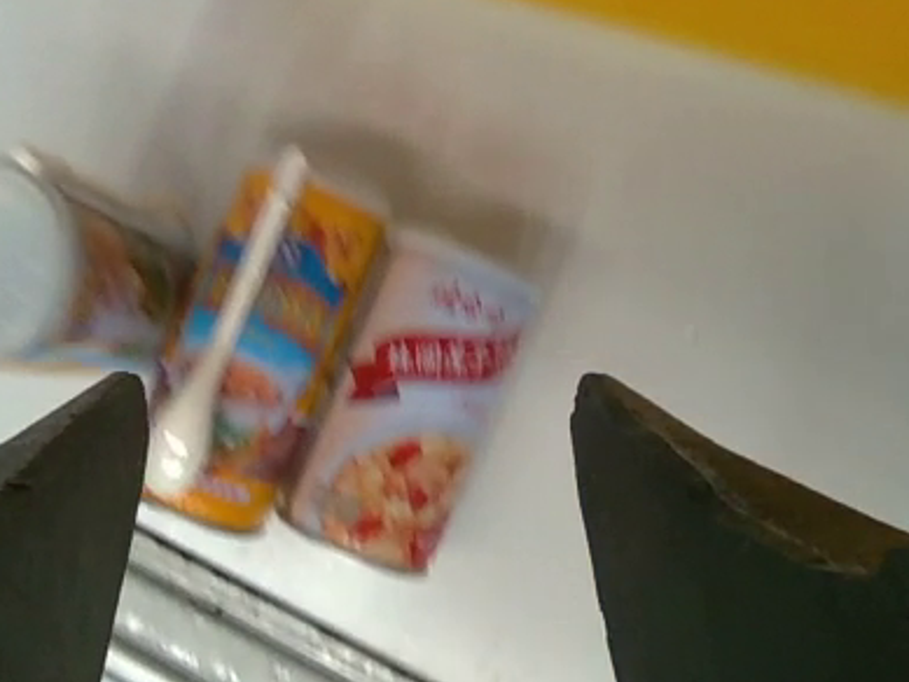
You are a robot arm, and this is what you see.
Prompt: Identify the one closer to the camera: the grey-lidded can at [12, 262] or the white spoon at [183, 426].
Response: The grey-lidded can is the nearer one.

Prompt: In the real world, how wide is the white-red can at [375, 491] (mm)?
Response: roughly 55 mm

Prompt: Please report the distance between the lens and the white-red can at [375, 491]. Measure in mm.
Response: 330 mm from the camera.

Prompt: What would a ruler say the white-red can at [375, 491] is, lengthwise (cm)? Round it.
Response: 12 cm.

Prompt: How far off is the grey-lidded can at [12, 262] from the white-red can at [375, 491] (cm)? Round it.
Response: Best guess: 15 cm.

